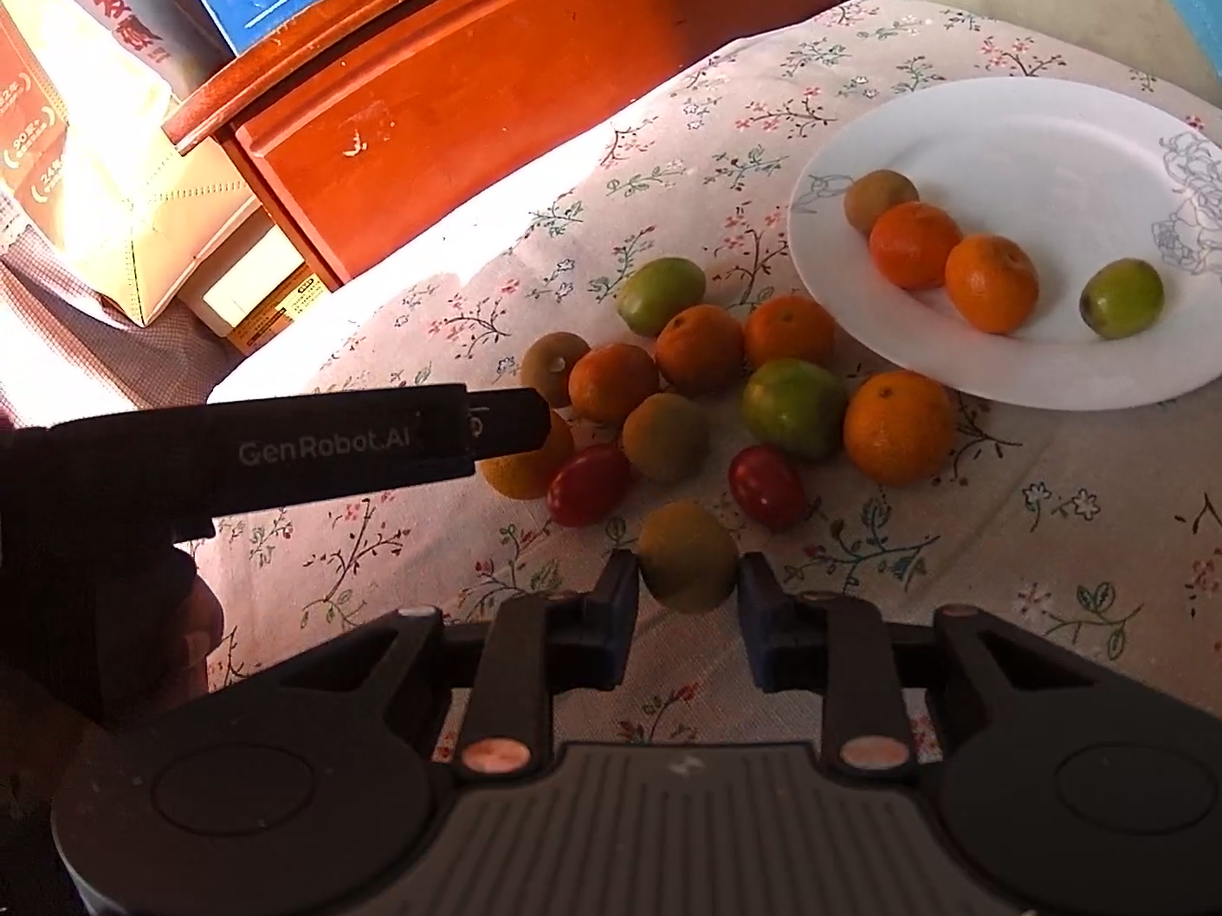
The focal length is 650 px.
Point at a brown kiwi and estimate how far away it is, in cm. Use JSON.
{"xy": [686, 551], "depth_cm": 13.5}
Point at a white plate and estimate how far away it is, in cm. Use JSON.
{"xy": [1022, 126], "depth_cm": 25.0}
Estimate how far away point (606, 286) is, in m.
0.284
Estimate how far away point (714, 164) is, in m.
0.322
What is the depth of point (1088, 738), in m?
0.052
